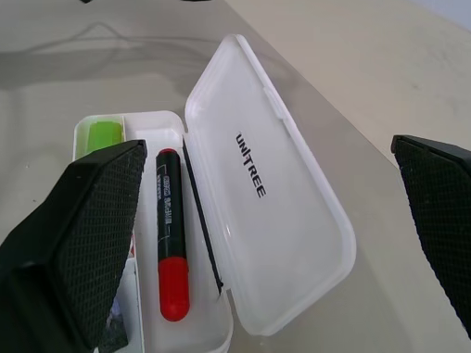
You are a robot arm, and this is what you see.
How wide is the red marker from the gripper's point of view in mm? Reply in plain English. -> Edge to edge, the red marker spans 18 millimeters.
Estimate the camera's range to the red marker. I need it in mm. Reply in plain English. -> The red marker is at a depth of 225 millimeters.
